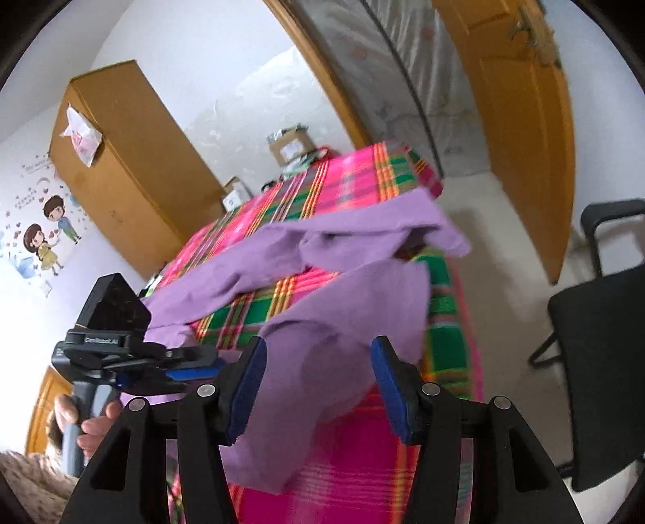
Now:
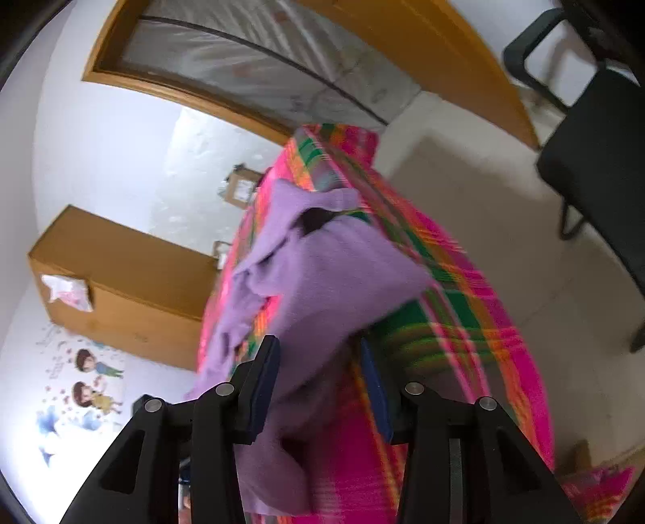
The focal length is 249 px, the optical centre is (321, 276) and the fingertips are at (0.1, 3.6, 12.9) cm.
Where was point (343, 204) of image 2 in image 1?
[456, 246]
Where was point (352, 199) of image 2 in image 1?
[460, 250]
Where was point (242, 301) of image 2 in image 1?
[278, 257]
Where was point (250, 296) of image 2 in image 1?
[288, 257]
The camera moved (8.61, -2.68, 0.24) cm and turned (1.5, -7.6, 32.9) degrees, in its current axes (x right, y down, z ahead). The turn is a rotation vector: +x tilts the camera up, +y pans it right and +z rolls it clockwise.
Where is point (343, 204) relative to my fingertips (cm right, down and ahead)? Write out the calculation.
Same point in image 1: (456, 246)
Lens distortion: too large to triangulate
Depth ≈ 16.2 cm
Right of the camera ≈ 1.5 cm
Down from the camera ≈ -4.9 cm
Offset = (right, down, depth) − fingertips = (1.5, -4.9, 16.2) − (0.1, 3.6, 12.9) = (1.4, -8.5, 3.3) cm
Is that point where the fingertips would close? no
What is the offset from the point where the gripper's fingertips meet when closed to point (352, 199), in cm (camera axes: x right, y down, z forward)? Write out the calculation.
Same point in image 1: (460, 250)
Lens distortion: too large to triangulate
Depth ≈ 16.2 cm
Right of the camera ≈ 2.1 cm
Down from the camera ≈ -5.3 cm
Offset = (right, down, depth) − fingertips = (2.1, -5.3, 16.2) − (0.1, 3.6, 12.9) = (2.0, -8.9, 3.3) cm
Is that point where the fingertips would close? no
